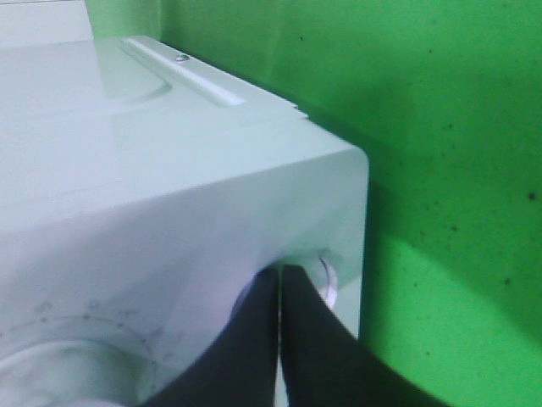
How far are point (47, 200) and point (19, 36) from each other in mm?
716

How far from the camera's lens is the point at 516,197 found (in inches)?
3.90

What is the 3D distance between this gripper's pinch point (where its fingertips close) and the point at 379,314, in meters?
0.057

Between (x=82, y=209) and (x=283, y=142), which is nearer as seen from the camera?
(x=82, y=209)

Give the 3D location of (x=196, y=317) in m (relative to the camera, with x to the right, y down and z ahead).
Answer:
(-0.020, 0.034, 0.110)

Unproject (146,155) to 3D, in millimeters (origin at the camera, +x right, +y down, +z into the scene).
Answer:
(-34, -9, 114)

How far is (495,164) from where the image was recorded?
102mm

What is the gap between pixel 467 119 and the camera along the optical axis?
10.6 cm

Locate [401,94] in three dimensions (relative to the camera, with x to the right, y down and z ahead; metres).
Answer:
(0.038, -0.027, 0.124)

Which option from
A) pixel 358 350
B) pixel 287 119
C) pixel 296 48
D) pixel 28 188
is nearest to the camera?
pixel 358 350

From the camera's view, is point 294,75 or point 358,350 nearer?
point 358,350

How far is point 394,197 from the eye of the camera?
0.136 metres

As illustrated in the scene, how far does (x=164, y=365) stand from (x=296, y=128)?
0.255 ft

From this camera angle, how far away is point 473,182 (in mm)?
108

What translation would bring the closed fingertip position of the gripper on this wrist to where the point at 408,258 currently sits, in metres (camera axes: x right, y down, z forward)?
(0.044, -0.009, 0.016)

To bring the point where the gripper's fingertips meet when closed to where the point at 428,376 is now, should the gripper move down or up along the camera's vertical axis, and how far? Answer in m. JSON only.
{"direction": "down", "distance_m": 0.031}

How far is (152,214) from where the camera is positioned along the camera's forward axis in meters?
0.096

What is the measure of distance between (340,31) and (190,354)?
111mm

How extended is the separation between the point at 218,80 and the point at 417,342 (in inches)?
5.21

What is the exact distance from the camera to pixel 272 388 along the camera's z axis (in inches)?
2.48

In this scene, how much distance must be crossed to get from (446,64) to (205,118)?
0.250ft

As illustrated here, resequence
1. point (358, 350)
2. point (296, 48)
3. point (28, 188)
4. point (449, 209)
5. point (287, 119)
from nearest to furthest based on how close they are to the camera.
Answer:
point (358, 350) < point (28, 188) < point (449, 209) < point (287, 119) < point (296, 48)

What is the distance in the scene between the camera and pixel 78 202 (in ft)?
0.305

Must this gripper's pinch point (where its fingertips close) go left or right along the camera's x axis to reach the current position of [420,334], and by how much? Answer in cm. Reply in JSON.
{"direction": "right", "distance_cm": 4.8}

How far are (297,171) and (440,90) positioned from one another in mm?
43

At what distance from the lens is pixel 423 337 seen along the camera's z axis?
0.139m

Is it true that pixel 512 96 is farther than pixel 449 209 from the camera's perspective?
No
